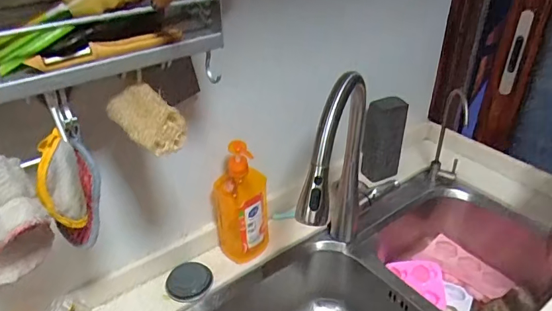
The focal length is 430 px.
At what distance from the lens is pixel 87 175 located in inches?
19.31

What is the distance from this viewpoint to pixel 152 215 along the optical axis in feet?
2.60

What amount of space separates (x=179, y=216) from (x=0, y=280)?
37.3 cm

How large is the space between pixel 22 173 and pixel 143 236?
0.38 metres

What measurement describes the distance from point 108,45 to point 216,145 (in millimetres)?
362

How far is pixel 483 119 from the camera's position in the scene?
4.005ft

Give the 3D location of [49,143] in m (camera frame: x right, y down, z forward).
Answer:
(-0.240, -0.012, 0.456)

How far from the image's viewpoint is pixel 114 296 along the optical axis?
78.4 centimetres

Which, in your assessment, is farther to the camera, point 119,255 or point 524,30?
point 524,30

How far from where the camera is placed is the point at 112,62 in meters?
0.48

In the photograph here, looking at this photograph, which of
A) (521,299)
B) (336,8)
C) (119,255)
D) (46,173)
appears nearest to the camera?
(46,173)

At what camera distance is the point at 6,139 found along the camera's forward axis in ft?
1.97

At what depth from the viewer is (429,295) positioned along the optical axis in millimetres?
970

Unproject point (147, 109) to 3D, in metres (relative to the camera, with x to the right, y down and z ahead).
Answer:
(-0.146, -0.053, 0.491)

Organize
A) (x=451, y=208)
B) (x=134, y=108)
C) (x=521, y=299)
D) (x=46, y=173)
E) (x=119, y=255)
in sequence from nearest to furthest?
(x=46, y=173) → (x=134, y=108) → (x=119, y=255) → (x=521, y=299) → (x=451, y=208)

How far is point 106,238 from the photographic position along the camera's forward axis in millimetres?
768

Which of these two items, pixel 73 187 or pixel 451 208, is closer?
pixel 73 187

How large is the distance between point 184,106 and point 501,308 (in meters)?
0.81

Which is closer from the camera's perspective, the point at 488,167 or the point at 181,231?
the point at 181,231

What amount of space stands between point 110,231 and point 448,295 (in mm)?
758

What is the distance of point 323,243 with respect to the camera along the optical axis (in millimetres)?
926

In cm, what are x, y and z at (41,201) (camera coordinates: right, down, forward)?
(-24.9, 4.9, 45.7)

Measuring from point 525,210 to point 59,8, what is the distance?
1.03 m
